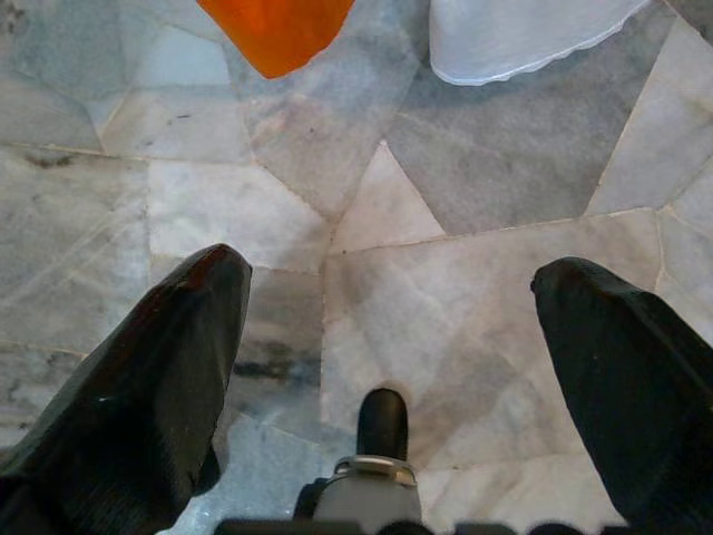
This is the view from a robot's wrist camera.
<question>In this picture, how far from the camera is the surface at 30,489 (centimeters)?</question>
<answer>It's 7.2cm away.</answer>
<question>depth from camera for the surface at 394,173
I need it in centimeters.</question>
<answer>67.4cm from the camera.</answer>
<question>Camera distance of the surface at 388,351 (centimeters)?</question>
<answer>It's roughly 64.7cm from the lens.</answer>
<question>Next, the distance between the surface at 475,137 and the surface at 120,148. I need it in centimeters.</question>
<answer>55.6cm</answer>
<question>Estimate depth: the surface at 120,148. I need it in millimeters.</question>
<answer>Its depth is about 719mm.</answer>
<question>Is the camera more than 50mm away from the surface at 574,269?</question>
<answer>yep</answer>
